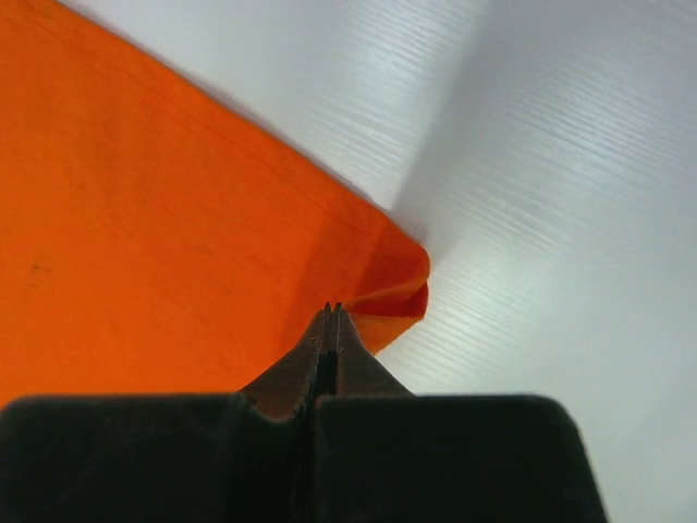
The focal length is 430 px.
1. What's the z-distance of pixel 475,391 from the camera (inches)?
9.3 inches
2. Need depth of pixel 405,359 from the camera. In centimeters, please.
23.6 centimeters
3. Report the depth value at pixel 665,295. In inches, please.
7.7 inches
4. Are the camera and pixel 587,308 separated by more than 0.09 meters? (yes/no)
yes
